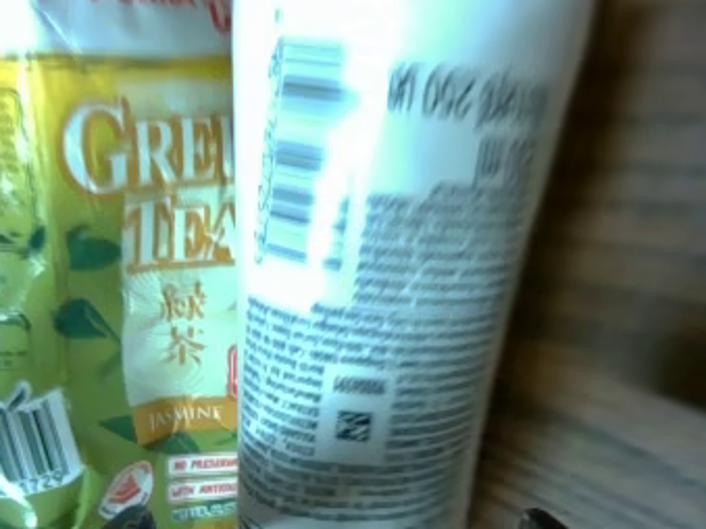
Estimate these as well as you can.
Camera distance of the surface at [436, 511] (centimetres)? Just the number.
9.6
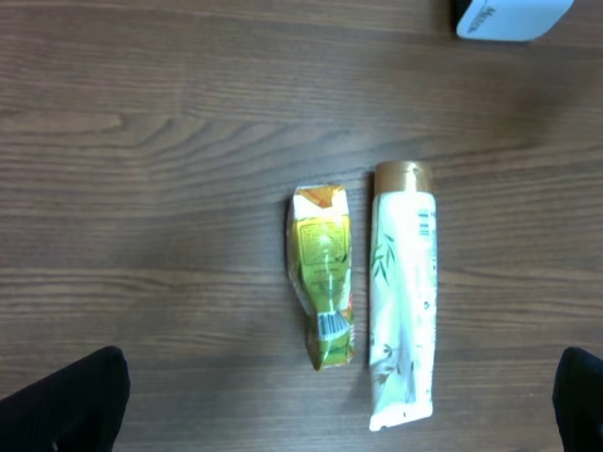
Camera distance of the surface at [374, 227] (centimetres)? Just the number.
32.0
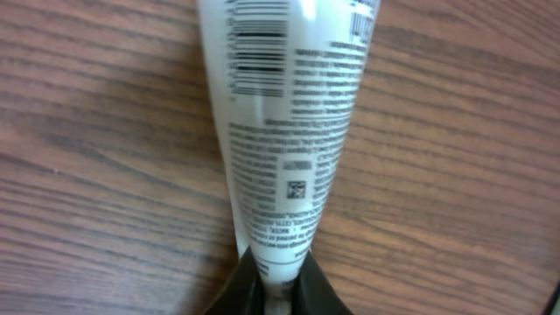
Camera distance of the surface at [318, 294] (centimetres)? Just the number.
6.2
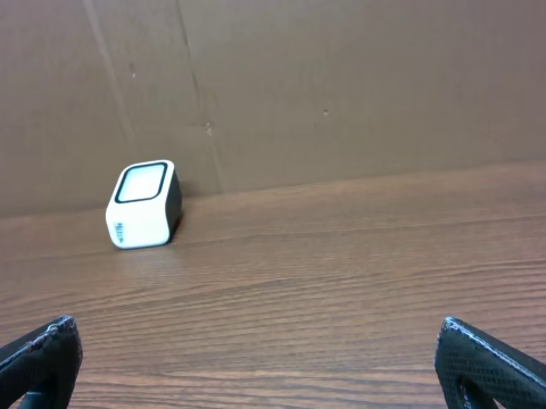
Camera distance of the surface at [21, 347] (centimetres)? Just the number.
7.2
